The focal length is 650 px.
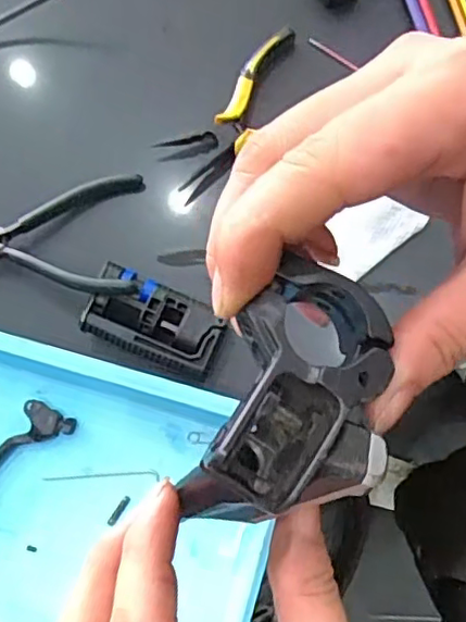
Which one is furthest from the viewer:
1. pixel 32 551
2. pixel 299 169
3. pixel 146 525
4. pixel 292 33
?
pixel 292 33

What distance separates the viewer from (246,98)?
20.75 inches

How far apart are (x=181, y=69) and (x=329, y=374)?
0.50m

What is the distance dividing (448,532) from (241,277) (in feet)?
1.32

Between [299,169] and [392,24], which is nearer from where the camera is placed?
[299,169]

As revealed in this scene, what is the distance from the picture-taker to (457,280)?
0.17 metres

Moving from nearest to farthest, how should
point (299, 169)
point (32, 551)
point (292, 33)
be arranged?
1. point (299, 169)
2. point (32, 551)
3. point (292, 33)

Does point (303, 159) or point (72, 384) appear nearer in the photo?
point (303, 159)

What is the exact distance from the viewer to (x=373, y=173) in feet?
0.49

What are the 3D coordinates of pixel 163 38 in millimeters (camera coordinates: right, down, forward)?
(-58, -231, 584)

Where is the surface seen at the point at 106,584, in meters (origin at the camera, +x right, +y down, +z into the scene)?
(-0.038, 0.083, 0.193)

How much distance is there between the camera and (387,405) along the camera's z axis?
0.17m

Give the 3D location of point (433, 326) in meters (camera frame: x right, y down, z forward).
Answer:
(0.053, 0.005, 0.166)

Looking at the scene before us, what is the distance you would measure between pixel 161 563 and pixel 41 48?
519 mm

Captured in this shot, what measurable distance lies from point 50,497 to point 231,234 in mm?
378

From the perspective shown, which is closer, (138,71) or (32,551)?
(32,551)

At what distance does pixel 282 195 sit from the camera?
150 millimetres

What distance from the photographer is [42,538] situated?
0.47m

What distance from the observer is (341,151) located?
150mm

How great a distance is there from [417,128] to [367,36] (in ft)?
1.50

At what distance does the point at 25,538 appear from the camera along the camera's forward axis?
0.47 m

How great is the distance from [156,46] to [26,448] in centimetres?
35.6

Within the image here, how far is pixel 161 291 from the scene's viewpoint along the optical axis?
0.48 metres
